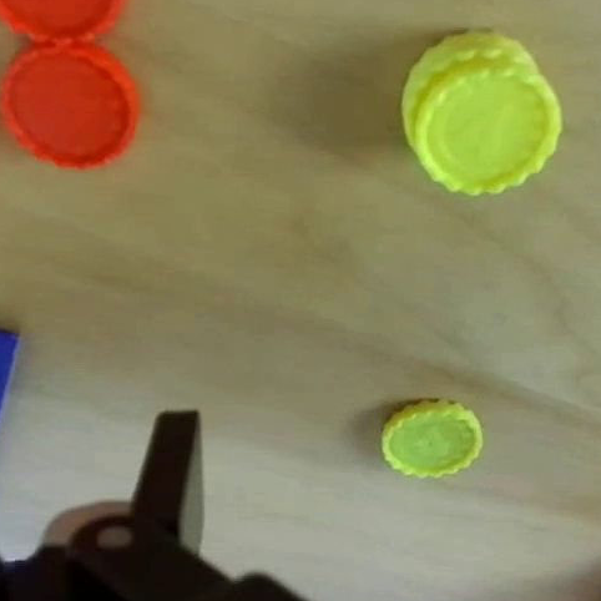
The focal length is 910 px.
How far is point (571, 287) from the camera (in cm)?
25.9
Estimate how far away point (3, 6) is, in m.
0.199
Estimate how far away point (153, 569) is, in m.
0.108
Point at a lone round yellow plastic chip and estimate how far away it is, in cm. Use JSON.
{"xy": [432, 438], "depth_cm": 29.5}
